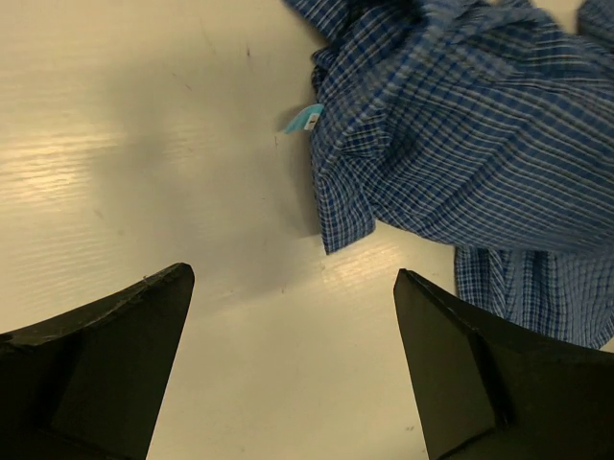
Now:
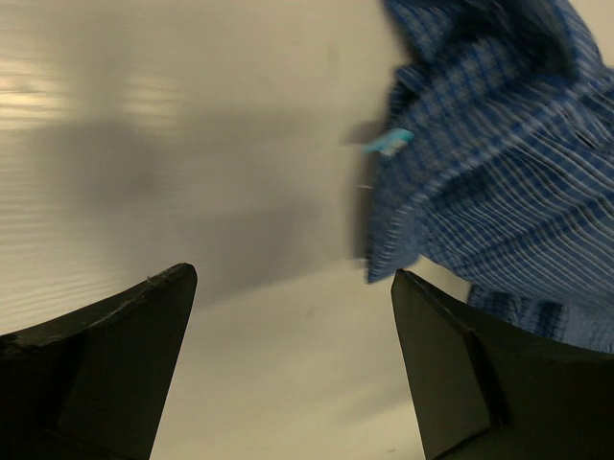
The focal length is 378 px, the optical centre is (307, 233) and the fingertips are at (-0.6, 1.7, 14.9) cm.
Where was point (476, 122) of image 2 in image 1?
[367, 81]
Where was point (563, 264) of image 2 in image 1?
[514, 205]
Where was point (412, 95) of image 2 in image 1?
[325, 74]
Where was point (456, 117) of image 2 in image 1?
[355, 82]
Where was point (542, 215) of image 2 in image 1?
[472, 159]
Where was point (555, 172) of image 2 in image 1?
[463, 114]
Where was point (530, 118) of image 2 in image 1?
[400, 65]
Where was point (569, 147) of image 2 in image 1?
[467, 87]
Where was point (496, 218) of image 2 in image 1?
[434, 171]
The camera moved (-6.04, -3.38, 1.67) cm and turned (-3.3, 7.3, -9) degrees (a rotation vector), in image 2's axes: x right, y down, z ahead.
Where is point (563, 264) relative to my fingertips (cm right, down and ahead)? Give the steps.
In image 1: (514, 205)
Lens distortion: small
Corrected for the turn = (514, 205) rotated by (3.3, -7.3, 9) degrees = (459, 213)
Parallax in x = 459 - 563 = -104 px
Pixels from centre = 459 - 307 = 152 px
Depth = (focal length * move right - pixels from centre * move ahead) / parallax = (378 * (-6.04) - 152 * 1.67) / (-104) = (-2283.12 - 253.84) / (-104) = -2536.96 / (-104) = 24.4 cm
Right of the camera ~ 16.8 cm
Down from the camera ~ 2.0 cm
Offset = (right, down, depth) - fingertips = (16.8, 2.0, 24.4) - (-0.6, 1.7, 14.9) = (17.4, 0.3, 9.5) cm
Between the fingers? no
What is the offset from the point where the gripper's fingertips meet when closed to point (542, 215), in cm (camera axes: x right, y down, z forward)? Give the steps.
In image 1: (472, 159)
Lens distortion: small
Corrected for the turn = (472, 159) rotated by (3.3, -7.3, 9) degrees = (430, 162)
Parallax in x = 430 - 542 = -112 px
Pixels from centre = 430 - 307 = 123 px
Depth = (focal length * move right - pixels from centre * move ahead) / parallax = (378 * (-6.04) - 123 * 1.67) / (-112) = (-2283.12 - 205.41) / (-112) = -2488.53 / (-112) = 22.2 cm
Right of the camera ~ 14.0 cm
Down from the camera ~ -1.1 cm
Offset = (right, down, depth) - fingertips = (14.0, -1.1, 22.2) - (-0.6, 1.7, 14.9) = (14.6, -2.8, 7.3) cm
Between the fingers? no
